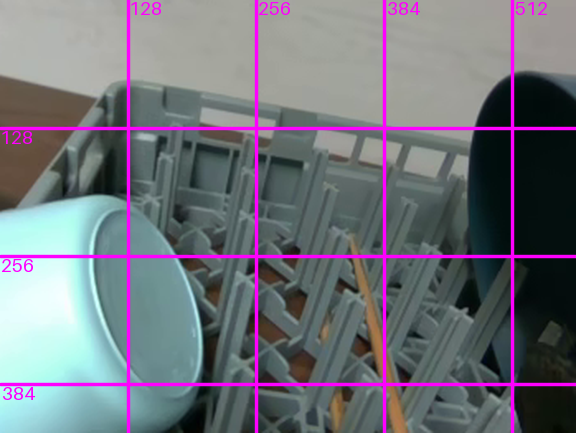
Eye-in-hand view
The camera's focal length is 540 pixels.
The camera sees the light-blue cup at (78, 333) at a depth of 0.177 m.
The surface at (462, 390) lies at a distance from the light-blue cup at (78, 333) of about 0.235 m.
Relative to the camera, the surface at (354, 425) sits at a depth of 0.230 m.
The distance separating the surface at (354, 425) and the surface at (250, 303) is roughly 0.069 m.
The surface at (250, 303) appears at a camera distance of 0.255 m.
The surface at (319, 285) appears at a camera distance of 0.348 m.
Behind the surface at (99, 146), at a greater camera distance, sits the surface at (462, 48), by 0.195 m.
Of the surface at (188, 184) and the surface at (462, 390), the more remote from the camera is the surface at (188, 184).
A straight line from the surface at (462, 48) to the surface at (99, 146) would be 0.389 m long.
